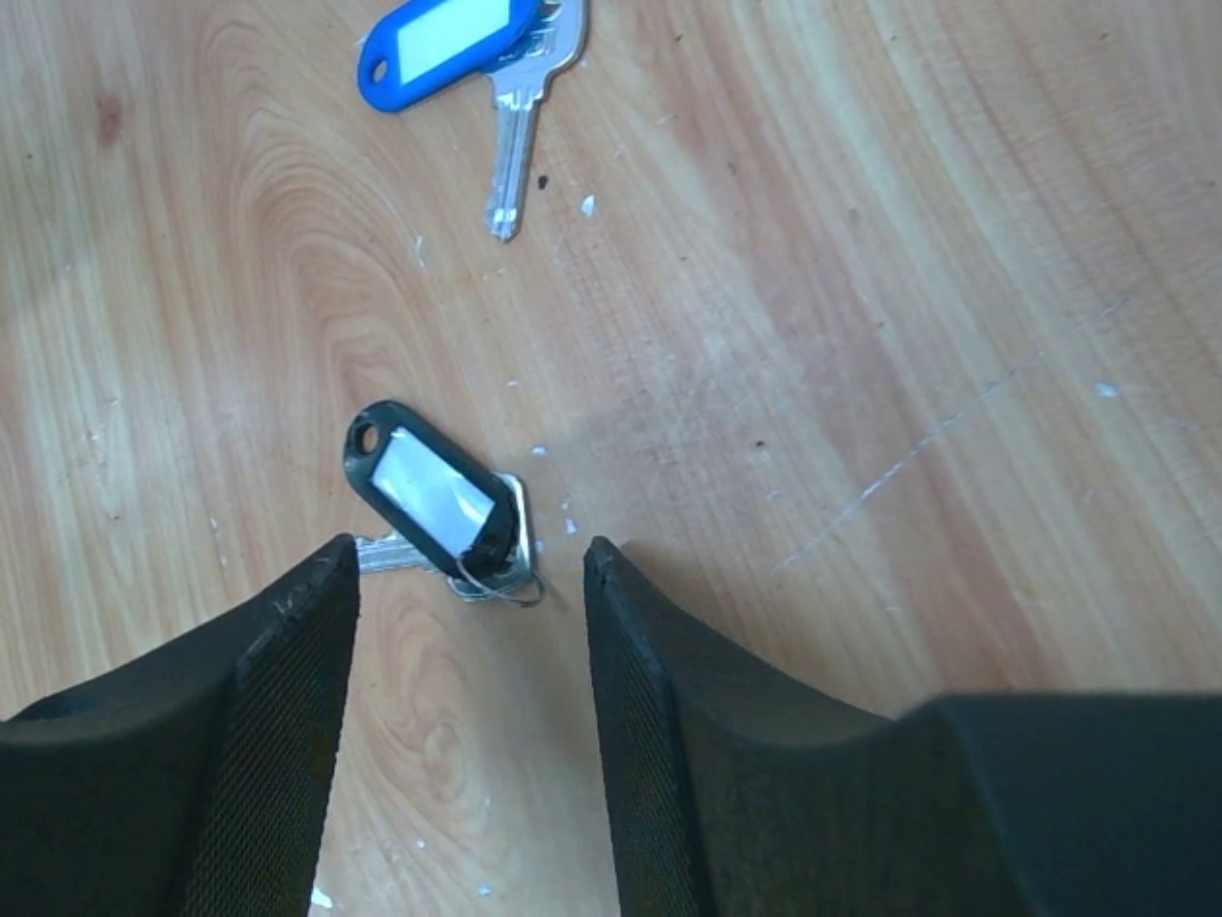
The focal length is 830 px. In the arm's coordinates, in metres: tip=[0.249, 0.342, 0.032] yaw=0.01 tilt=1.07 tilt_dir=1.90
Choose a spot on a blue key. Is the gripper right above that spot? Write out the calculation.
Blue key: pixel (445, 35)
Spot straight below the gripper: (502, 556)
Error right in the picture ≈ -0.011 m
Error up in the picture ≈ 0.107 m
Picture right, in the arm's axes = (cos(yaw), sin(yaw)) = (cos(0.01), sin(0.01)) = (1.000, 0.010)
Picture up, in the arm's axes = (-sin(yaw), cos(yaw)) = (-0.010, 1.000)
Move = error right × picture right + error up × picture up = -0.011 × (1.000, 0.010) + 0.107 × (-0.010, 1.000) = (-0.012, 0.107) m
New position = tip + move = (0.249, 0.342) + (-0.012, 0.107) = (0.237, 0.449) m
Length of the move = √((-0.012)² + 0.107²) = 0.108 m
Lined up (within 0.02 m)? 0.108 ≥ 0.02, so no
